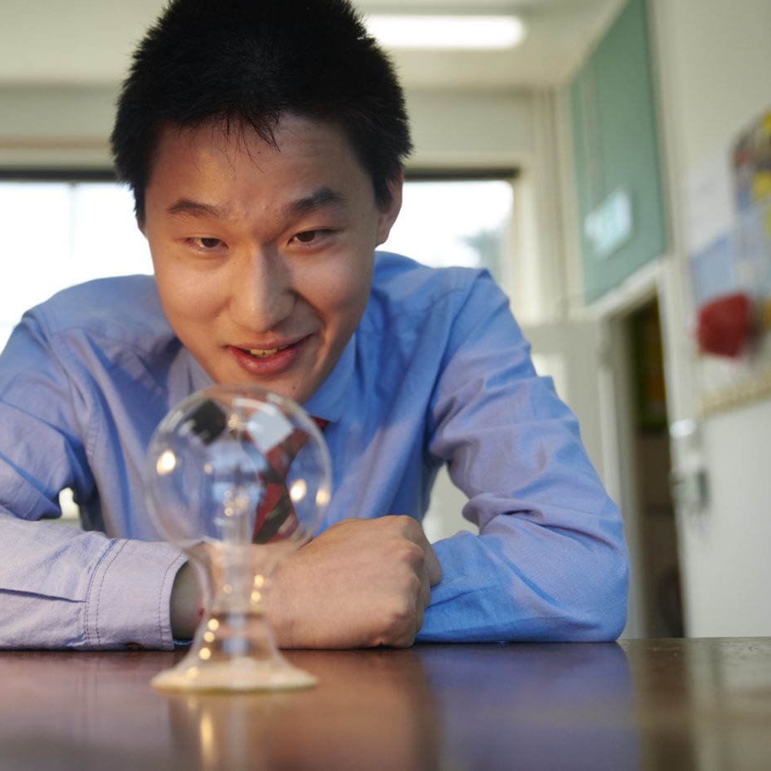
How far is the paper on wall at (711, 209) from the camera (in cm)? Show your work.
Opposite edges: (723, 151), (687, 253)
True size ≈ 35.0 cm
Size in pixels = √((723 - 687)² + (253 - 151)²) = 108 px
Focal length ≈ 1060 px
Distance = focal length × true size / size in pixels = 1060 × 35.0 / 108 = 343.5 cm
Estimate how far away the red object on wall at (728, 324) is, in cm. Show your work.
Opposite edges: (728, 293), (728, 357)
True size ≈ 18.9 cm
Size in pixels = 357 - 293 = 64 px
Distance = focal length × true size / size in pixels = 1060 × 18.9 / 64 = 313.0 cm
